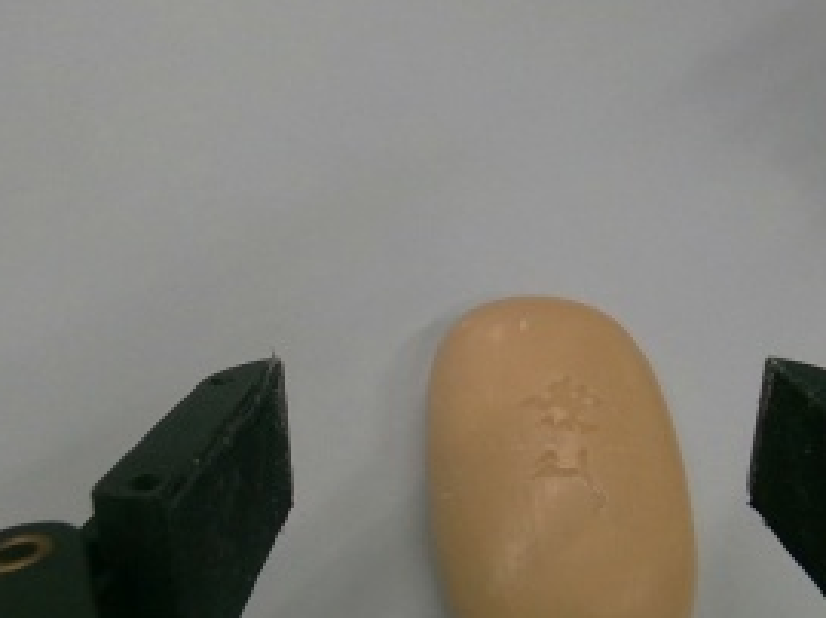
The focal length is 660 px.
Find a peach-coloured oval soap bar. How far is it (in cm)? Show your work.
Location: (555, 466)
Edges: (434, 503), (684, 482)
Span in pixels = sqrt((684 - 434)^2 + (503 - 482)^2) = 251 px
True span ≈ 5.3 cm
Distance from the camera = focal length * true span / span in pixels = 660 * 5.3 / 251 = 13.9 cm
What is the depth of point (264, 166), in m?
0.21
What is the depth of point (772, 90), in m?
0.26
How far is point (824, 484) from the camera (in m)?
0.08
